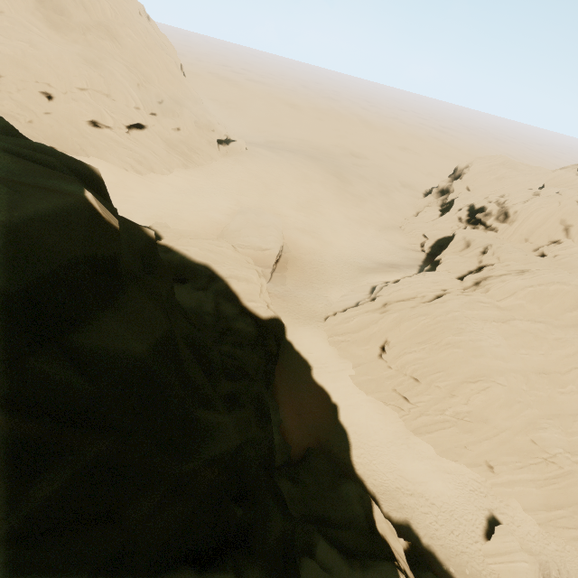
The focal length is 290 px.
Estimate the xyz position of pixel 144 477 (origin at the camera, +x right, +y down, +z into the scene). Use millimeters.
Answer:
(-1971, 2560, 3930)

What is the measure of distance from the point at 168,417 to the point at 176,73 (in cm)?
5872

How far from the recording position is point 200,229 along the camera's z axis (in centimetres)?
4081

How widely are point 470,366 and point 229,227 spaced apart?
3083cm

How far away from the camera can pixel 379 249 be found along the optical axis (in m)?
51.0

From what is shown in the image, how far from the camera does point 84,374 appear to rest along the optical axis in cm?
337

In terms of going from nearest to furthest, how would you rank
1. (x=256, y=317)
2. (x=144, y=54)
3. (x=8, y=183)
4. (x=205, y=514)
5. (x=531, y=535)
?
(x=8, y=183) < (x=205, y=514) < (x=256, y=317) < (x=531, y=535) < (x=144, y=54)

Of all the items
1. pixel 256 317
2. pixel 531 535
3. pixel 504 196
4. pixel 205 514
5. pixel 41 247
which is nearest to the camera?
pixel 41 247

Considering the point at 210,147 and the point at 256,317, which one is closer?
the point at 256,317

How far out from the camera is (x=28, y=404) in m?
2.96

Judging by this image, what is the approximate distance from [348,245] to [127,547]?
48.4m

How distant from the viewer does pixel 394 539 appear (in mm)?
20391

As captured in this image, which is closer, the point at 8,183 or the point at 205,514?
the point at 8,183

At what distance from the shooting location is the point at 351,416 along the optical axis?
29.5 metres

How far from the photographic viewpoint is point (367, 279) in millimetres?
42031

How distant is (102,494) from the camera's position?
3559 mm

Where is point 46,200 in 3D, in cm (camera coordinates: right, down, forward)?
(-290, -107, 346)

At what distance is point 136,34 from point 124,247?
56780 millimetres

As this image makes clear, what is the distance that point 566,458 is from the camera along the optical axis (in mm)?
25688

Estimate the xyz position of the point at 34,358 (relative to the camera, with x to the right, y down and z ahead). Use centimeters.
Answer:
(-265, 73, 302)

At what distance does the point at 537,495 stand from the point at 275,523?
3335 centimetres

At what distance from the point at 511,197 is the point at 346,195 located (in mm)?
27694

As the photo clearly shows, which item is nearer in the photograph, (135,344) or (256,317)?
(135,344)
